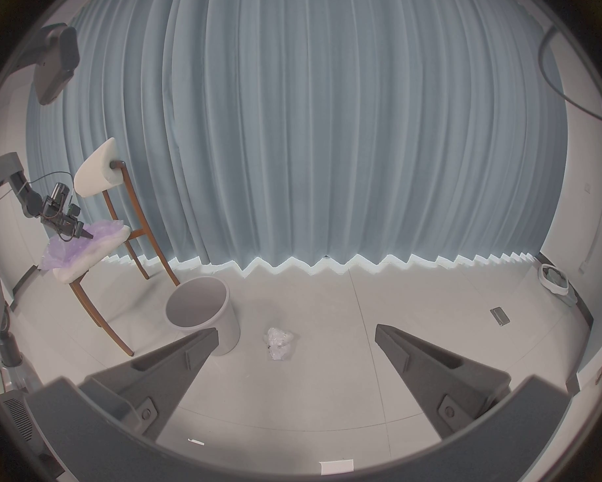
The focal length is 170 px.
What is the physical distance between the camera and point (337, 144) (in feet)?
2.102

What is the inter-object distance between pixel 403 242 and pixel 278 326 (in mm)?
786

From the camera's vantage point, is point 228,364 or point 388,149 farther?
point 388,149

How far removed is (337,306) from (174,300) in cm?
62.1

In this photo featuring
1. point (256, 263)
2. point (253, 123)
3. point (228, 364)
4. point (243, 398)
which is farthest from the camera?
point (256, 263)

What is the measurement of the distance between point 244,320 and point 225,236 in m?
0.478

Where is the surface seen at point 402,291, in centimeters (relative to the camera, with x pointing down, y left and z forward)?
(23.8, -48.2, 71.8)

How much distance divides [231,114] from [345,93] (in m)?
0.465

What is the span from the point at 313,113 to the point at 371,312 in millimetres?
813

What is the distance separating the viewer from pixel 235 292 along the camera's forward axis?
2.524 feet

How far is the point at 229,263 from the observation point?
963 millimetres

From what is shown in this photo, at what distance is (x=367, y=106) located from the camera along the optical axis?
1.727ft

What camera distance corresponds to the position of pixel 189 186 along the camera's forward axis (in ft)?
2.266

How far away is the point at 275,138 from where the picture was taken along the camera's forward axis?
635 mm

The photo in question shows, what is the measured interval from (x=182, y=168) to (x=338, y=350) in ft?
3.236

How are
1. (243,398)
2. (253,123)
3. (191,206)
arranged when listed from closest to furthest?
(243,398), (253,123), (191,206)

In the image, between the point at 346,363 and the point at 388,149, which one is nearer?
the point at 346,363

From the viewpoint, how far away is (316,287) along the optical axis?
78.4cm

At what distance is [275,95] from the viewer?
0.546 m

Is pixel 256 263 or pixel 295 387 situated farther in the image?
pixel 256 263

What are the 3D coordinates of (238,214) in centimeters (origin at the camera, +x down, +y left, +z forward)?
(-12.7, 29.8, 78.7)

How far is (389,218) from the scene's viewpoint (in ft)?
2.481

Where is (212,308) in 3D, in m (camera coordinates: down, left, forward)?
(0.277, 0.366, 0.621)
